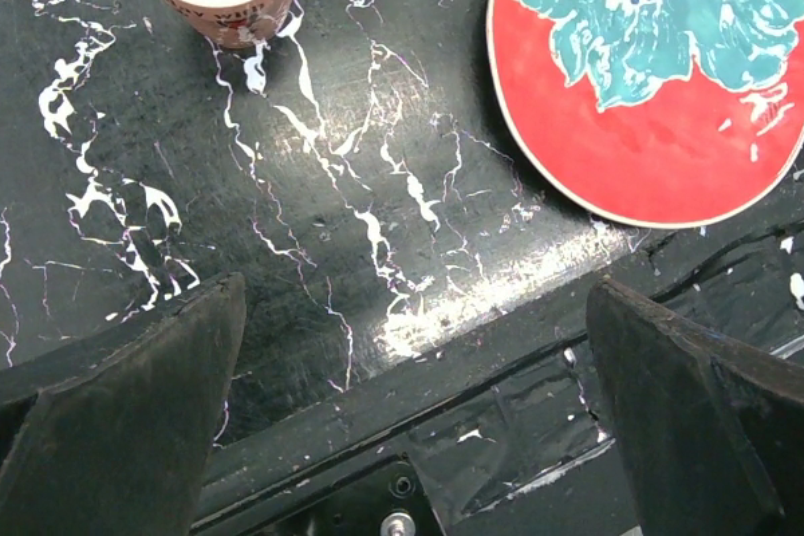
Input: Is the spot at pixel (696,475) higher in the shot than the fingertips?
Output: no
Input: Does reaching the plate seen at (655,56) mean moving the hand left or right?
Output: right
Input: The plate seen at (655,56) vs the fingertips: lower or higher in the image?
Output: higher
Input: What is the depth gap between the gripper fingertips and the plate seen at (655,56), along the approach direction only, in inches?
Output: 8.9 inches
